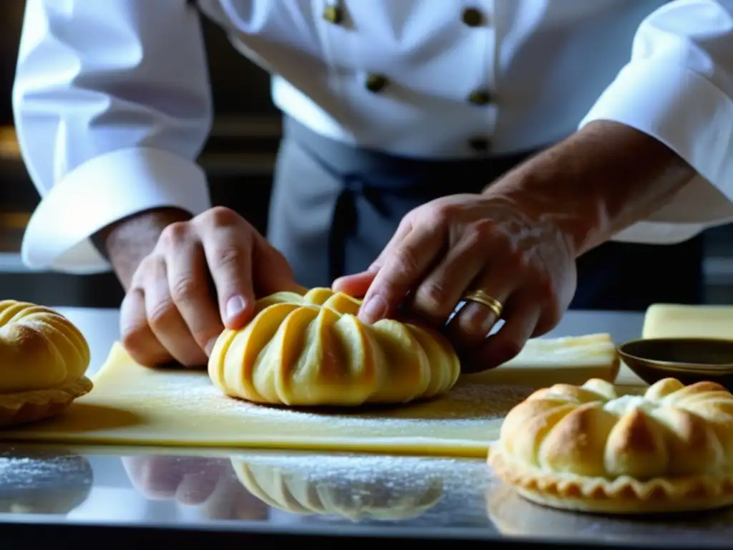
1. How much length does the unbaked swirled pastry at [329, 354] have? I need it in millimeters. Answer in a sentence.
Tip to tip, the unbaked swirled pastry at [329, 354] measures about 140mm.
